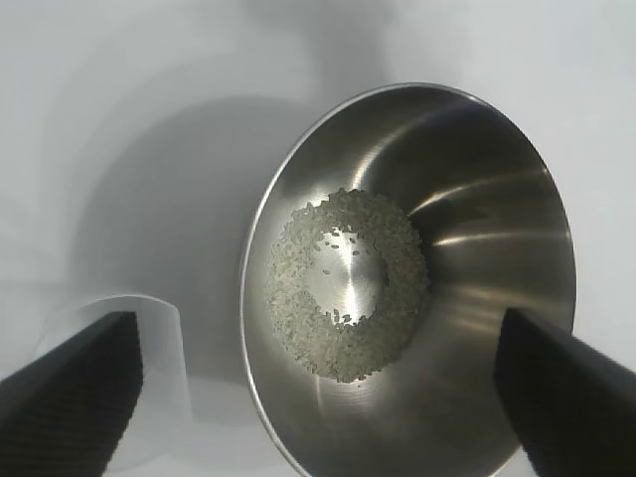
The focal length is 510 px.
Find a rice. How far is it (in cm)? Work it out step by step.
Pixel: (336, 348)
Opposite edges: (325, 375), (368, 193)
Apparent size = √((368 - 325)² + (375 - 193)²) = 187 px
Actual size ≈ 12.4 cm
Distance = focal length × actual size / apparent size = 510 × 12.4 / 187 = 33.8 cm
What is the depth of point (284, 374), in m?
0.32
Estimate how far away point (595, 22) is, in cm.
47.8
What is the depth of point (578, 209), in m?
0.46
